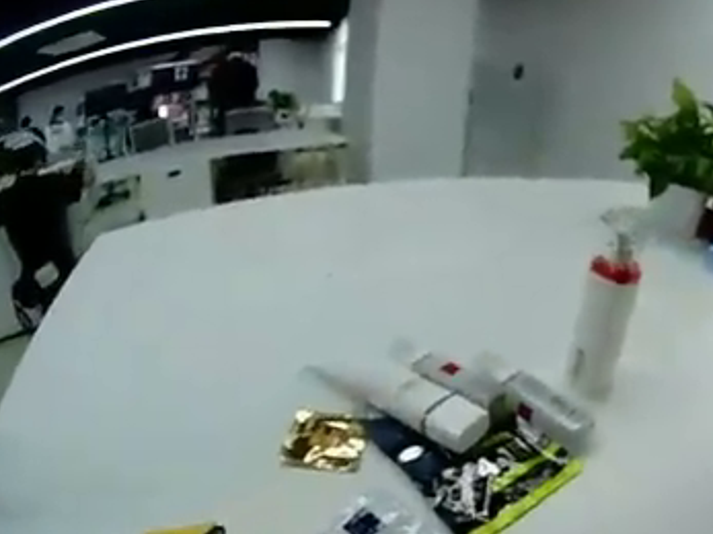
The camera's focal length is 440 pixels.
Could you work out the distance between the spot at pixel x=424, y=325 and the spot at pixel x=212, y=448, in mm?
268 millimeters
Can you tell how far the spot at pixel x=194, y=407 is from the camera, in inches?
14.7 inches
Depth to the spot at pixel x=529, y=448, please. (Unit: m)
0.291 meters
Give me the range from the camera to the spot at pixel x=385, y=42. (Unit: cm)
255.3 centimeters
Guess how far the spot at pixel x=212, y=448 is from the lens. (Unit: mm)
324 millimeters
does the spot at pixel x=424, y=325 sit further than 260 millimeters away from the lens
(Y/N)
Y
